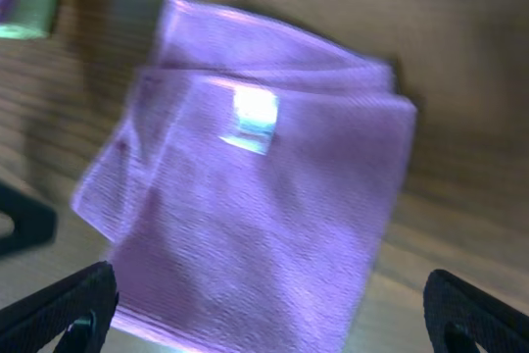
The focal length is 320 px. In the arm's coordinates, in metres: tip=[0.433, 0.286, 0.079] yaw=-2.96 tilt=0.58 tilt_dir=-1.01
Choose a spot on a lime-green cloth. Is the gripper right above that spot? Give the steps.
Lime-green cloth: pixel (26, 25)
Going straight down, the gripper lands at: (299, 257)
Error right in the image ~ -0.191 m
Error up in the image ~ 0.150 m
Image right, in the arm's axes = (cos(yaw), sin(yaw)) = (cos(-2.96), sin(-2.96)) = (-0.984, -0.181)
Image up, in the arm's axes = (-sin(yaw), cos(yaw)) = (0.181, -0.984)
Move = error right * image right + error up * image up = -0.191 * (-0.984, -0.181) + 0.150 * (0.181, -0.984) = (0.215, -0.113) m
Goal = tip + move = (0.433, 0.286) + (0.215, -0.113) = (0.648, 0.173) m
Distance to move = sqrt(0.215**2 + (-0.113)**2) = 0.243 m
Lined up (within 0.02 m)? 0.243 >= 0.02, so no
